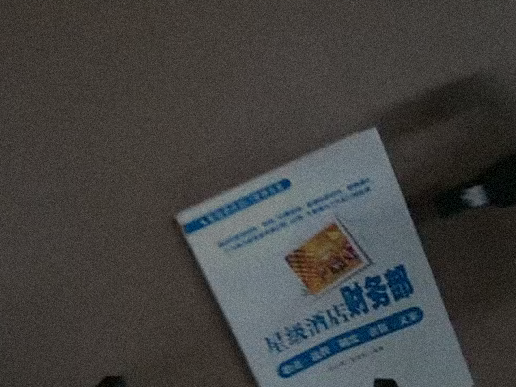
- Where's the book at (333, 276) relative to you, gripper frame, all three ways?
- 0.054 m right / 0.003 m up / 0.196 m forward.
